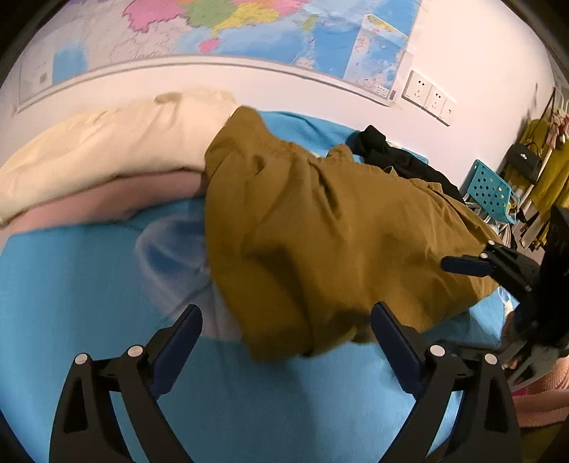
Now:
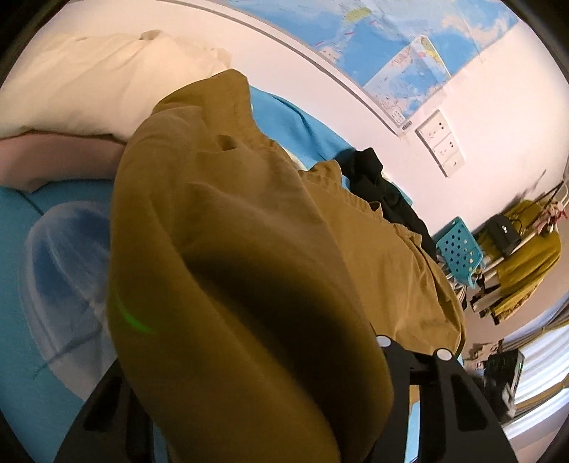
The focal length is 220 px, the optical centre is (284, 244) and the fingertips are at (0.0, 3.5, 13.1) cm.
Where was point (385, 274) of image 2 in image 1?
[407, 215]
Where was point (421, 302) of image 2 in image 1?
[450, 233]
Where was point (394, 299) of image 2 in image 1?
[421, 231]
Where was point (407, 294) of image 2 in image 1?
[432, 226]
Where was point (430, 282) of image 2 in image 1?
[454, 215]
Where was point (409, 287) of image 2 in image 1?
[432, 221]
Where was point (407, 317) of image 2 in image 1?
[436, 243]
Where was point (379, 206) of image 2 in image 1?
[392, 169]
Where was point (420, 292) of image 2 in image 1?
[446, 224]
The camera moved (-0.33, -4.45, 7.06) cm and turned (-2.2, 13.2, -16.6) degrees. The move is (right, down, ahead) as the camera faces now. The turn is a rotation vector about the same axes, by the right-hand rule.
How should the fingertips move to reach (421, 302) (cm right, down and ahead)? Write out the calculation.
In image 1: (450, 233)
Lens distortion: too large to triangulate
Estimated depth ≈ 23.9 cm
Right of the camera ≈ 17.8 cm
Down from the camera ≈ 7.6 cm
Offset = (right, down, depth) − fingertips = (17.8, 7.6, 23.9) − (0.0, 3.5, 13.1) = (17.8, 4.1, 10.8) cm
Is that point where the fingertips would close? no
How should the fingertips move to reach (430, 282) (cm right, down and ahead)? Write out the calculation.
In image 1: (454, 215)
Lens distortion: too large to triangulate
Estimated depth ≈ 26.5 cm
Right of the camera ≈ 21.2 cm
Down from the camera ≈ 5.4 cm
Offset = (right, down, depth) − fingertips = (21.2, 5.4, 26.5) − (0.0, 3.5, 13.1) = (21.2, 1.9, 13.4) cm
Is that point where the fingertips would close? no
